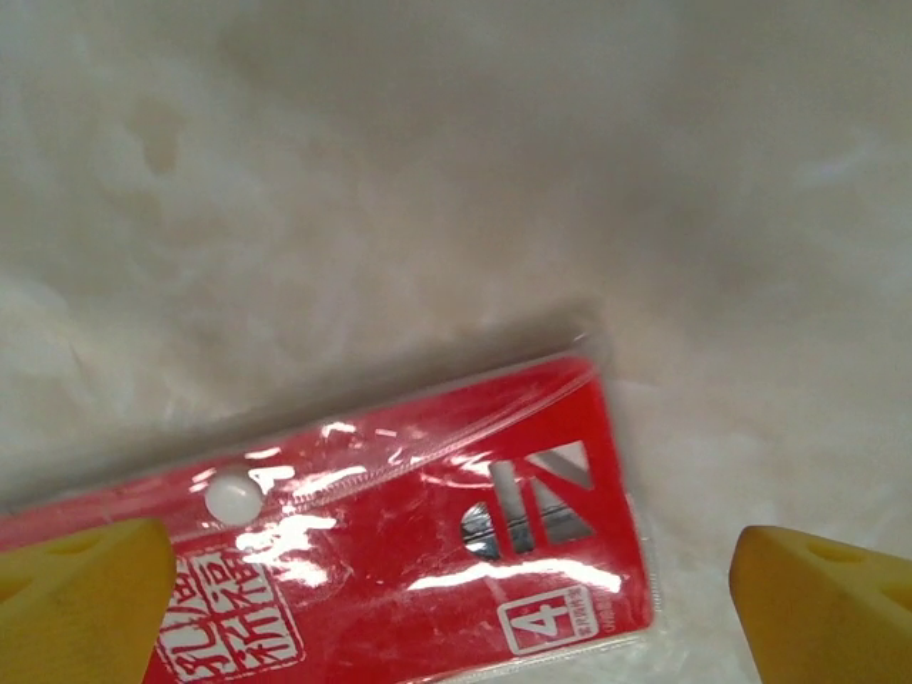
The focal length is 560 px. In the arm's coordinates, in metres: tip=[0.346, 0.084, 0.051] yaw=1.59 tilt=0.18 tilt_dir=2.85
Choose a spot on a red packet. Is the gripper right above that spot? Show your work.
Red packet: pixel (438, 535)
Where the gripper would land: (443, 464)
Error right in the picture: about -0.001 m
Error up in the picture: about -0.018 m
Picture right, in the arm's axes = (cos(yaw), sin(yaw)) = (cos(1.59), sin(1.59)) = (-0.019, 1.000)
Picture up, in the arm's axes = (-sin(yaw), cos(yaw)) = (-1.000, -0.019)
Move = error right * picture right + error up * picture up = -0.001 * (-0.019, 1.000) + (-0.018) * (-1.000, -0.019) = (0.018, -0.001) m
Goal = tip + move = (0.346, 0.084) + (0.018, -0.001) = (0.364, 0.083) m
Distance to move = sqrt(0.018^2 + (-0.001)^2) = 0.018 m
Lined up (within 0.02 m)? 0.018 < 0.02, so yes
